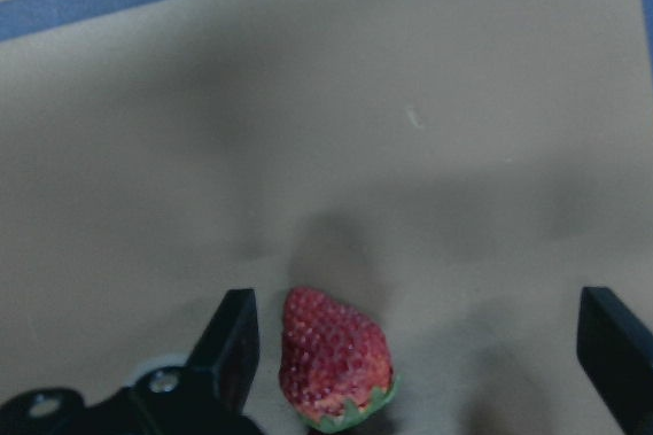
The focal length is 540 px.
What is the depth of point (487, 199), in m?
0.15
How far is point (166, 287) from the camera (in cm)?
15.7
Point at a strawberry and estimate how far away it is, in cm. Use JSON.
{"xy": [335, 377], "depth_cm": 13.5}
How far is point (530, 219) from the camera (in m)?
0.16
